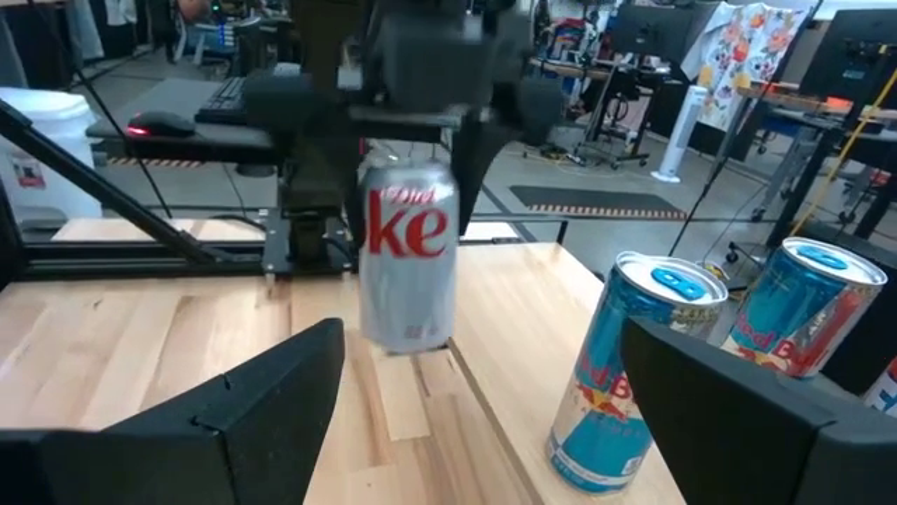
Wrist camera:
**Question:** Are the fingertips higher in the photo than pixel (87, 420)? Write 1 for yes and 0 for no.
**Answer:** 1

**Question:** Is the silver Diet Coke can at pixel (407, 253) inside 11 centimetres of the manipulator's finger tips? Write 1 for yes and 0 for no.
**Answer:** 0

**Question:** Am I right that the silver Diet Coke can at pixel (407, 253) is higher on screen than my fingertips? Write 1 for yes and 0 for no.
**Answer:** 1

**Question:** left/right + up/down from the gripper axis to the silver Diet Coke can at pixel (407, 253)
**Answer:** 3.4 centimetres left, 4.1 centimetres down

